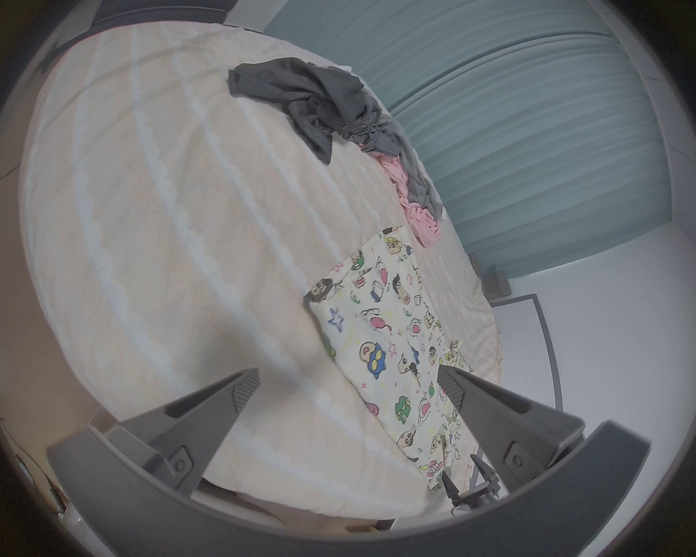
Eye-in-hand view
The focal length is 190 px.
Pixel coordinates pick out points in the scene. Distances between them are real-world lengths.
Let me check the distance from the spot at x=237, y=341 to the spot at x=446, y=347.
51 centimetres.
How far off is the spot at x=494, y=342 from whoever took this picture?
78 centimetres.
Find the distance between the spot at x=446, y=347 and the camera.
46 centimetres.
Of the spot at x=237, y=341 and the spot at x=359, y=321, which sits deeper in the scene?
The spot at x=359, y=321.
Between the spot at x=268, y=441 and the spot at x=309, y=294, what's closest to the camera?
The spot at x=268, y=441.
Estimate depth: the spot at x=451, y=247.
88 centimetres.
